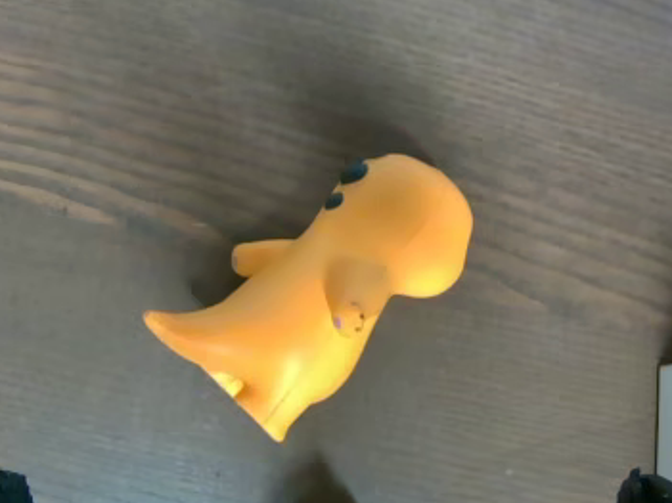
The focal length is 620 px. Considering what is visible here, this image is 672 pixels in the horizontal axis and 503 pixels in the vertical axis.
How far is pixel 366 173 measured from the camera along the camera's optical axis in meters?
0.268

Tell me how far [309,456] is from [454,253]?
4.53 inches

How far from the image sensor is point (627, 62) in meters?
0.376

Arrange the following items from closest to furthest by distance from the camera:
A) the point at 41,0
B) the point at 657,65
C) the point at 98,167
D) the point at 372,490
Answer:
1. the point at 372,490
2. the point at 98,167
3. the point at 41,0
4. the point at 657,65

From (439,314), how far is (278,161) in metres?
0.114

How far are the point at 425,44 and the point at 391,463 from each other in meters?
0.229

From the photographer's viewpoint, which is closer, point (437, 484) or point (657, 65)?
point (437, 484)

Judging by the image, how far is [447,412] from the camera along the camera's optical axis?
0.301 metres

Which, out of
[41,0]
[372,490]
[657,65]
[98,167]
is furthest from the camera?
[657,65]

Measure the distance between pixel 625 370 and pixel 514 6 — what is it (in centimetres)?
21.7

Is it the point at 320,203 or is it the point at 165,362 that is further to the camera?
the point at 320,203

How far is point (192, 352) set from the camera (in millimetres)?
239

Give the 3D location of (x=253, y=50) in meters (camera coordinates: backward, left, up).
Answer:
(-0.342, 0.045, 0.109)

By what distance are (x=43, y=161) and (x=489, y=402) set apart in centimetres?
25.2

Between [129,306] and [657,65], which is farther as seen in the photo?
[657,65]

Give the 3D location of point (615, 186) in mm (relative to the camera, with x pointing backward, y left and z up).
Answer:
(-351, -155, 36)

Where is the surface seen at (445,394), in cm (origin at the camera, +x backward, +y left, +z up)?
(-30.3, -5.3, -7.1)

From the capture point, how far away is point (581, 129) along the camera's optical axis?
1.176ft

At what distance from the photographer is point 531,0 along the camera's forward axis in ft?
1.242

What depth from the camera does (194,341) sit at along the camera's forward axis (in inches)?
9.32

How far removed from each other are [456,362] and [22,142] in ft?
0.798

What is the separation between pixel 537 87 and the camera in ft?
1.188

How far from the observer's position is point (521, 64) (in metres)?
0.365
